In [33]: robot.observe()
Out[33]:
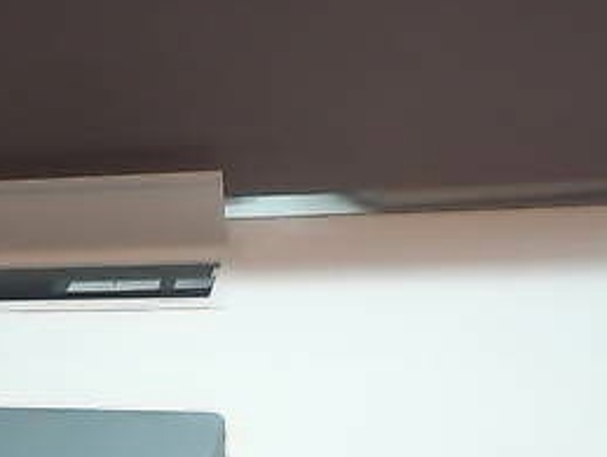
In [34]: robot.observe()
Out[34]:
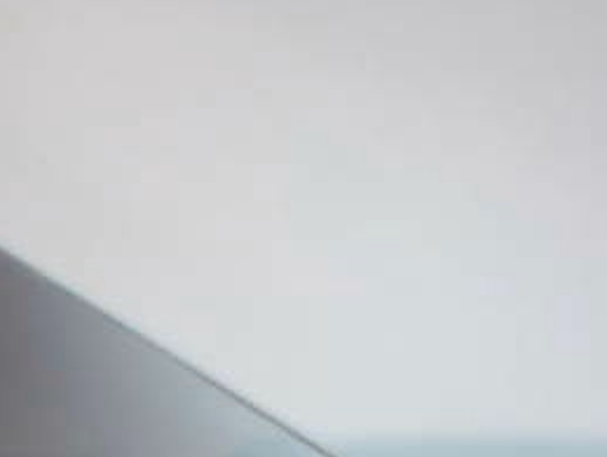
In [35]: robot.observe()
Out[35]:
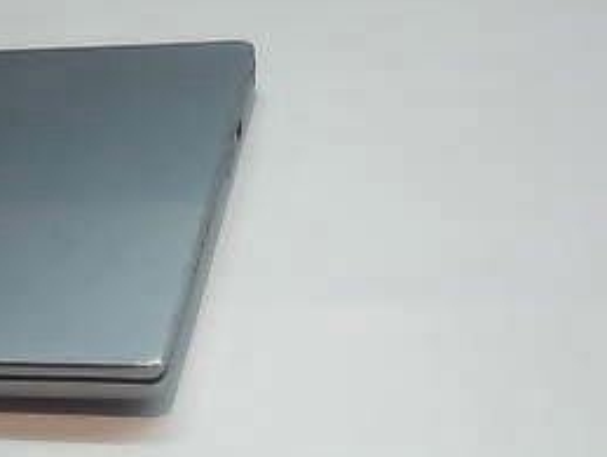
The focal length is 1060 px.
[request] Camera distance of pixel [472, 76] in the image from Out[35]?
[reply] Close to 19.1 inches.
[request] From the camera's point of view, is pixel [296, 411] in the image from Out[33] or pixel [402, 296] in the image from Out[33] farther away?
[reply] The more distant is pixel [402, 296] in the image from Out[33].
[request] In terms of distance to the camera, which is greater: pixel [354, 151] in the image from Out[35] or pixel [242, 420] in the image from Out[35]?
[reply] pixel [354, 151] in the image from Out[35]
